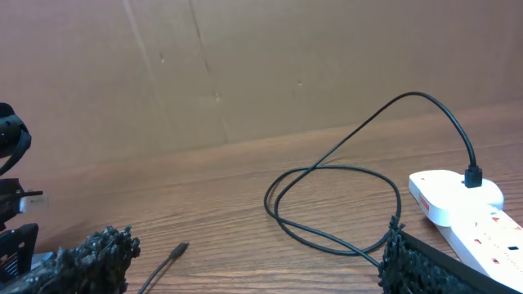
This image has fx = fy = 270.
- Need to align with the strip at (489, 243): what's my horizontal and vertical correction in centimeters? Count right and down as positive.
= 21.6, 11.6
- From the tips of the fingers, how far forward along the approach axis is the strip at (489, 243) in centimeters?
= 11.7
